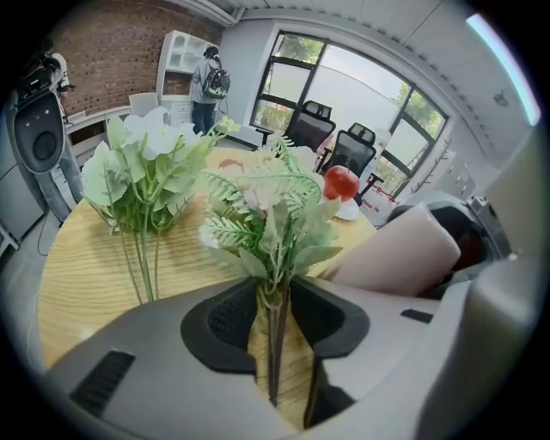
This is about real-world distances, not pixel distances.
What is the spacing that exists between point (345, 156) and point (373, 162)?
0.707 meters

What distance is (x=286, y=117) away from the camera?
7.183 feet

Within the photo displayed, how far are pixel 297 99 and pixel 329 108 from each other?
1387 mm

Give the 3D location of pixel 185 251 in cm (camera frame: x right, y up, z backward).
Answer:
(-9.4, -3.8, -12.0)

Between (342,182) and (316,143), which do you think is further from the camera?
(316,143)

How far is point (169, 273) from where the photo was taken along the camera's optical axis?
0.099 m

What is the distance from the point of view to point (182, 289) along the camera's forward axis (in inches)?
3.75

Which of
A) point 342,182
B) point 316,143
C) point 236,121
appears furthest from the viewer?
point 236,121

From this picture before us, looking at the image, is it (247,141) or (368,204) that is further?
(247,141)

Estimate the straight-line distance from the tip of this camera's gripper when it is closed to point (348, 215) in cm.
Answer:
22.1

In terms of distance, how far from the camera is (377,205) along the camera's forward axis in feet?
5.721

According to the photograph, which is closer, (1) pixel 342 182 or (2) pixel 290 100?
(1) pixel 342 182

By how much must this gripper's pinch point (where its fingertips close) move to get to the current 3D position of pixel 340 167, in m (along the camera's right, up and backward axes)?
(0.133, 0.157, -0.136)

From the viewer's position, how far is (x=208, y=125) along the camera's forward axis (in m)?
1.837

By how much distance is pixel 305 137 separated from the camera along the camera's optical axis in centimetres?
121.0

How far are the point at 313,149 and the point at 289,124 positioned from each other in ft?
1.391

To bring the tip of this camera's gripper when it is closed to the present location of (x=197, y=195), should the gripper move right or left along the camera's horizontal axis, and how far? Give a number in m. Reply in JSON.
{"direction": "left", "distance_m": 0.124}

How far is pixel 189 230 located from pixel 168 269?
0.164 ft

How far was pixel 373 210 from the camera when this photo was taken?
179.8cm

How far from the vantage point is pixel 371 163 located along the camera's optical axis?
1.582 meters

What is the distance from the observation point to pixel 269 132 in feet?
3.869

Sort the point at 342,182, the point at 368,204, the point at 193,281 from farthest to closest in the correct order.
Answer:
the point at 368,204, the point at 342,182, the point at 193,281

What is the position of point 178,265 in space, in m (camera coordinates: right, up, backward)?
(-0.096, -0.049, -0.108)

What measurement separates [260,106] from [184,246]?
311.9 centimetres

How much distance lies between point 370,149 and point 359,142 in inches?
6.20

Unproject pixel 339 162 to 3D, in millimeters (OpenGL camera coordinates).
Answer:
(770, 621, -1352)
